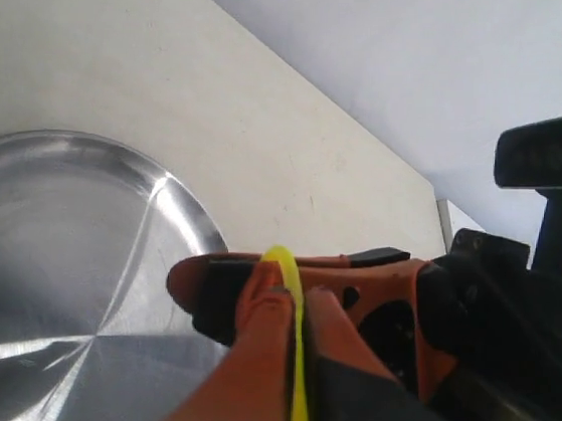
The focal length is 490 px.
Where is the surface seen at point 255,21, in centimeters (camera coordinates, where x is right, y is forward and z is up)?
(-3.3, 65.3, 25.1)

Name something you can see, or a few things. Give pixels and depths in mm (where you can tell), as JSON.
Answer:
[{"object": "plate", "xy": [63, 236], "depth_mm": 324}, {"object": "stick", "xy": [299, 382]}]

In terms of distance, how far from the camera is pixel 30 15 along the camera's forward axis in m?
0.35

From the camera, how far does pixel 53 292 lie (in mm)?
310

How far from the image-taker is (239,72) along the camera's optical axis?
0.54 meters

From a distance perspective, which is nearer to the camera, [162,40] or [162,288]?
[162,288]

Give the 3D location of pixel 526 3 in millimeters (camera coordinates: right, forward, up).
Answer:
(303, 602, 256)

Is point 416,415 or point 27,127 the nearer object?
point 416,415

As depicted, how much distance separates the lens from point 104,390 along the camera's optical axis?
32.0cm

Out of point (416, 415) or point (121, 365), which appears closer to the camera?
point (416, 415)

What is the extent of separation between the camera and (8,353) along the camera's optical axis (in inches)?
11.10

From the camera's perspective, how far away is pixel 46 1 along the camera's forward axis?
365mm

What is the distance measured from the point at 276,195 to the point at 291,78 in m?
0.18

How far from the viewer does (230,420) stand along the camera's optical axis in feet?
0.22

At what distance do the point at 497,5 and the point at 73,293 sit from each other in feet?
1.91

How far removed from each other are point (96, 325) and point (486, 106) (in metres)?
0.67

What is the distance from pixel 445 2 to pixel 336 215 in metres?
0.30

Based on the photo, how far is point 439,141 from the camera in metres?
0.85
